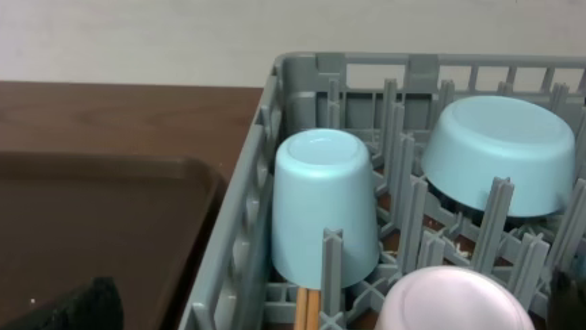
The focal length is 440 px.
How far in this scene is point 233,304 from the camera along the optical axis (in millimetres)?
214

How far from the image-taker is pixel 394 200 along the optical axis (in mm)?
358

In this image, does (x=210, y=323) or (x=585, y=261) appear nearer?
(x=210, y=323)

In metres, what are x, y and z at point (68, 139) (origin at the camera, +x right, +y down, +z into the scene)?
(-0.249, -0.029, 0.506)

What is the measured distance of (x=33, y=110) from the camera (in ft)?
1.895

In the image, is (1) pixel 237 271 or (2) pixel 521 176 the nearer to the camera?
(1) pixel 237 271

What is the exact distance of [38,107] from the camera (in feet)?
1.907

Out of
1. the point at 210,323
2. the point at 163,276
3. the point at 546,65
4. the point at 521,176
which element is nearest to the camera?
the point at 210,323

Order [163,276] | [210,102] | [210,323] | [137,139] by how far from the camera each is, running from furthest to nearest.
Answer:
[210,102], [137,139], [163,276], [210,323]

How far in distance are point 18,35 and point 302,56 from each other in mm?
438

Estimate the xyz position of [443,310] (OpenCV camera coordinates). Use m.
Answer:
(0.056, 0.054, 0.162)

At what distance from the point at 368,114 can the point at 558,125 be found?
0.192 m

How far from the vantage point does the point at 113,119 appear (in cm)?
54.7

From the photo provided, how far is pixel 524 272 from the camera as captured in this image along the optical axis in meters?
0.231

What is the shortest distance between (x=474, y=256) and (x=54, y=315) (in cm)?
27.8

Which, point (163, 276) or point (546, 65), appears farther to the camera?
point (546, 65)

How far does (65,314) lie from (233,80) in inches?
22.04

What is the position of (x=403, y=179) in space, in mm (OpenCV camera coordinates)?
(88, 11, 341)

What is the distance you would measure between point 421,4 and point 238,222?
422 millimetres

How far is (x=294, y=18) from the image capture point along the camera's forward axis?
0.564m

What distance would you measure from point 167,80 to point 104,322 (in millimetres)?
577

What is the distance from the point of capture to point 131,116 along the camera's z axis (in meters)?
0.553

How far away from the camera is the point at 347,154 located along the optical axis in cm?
25.9
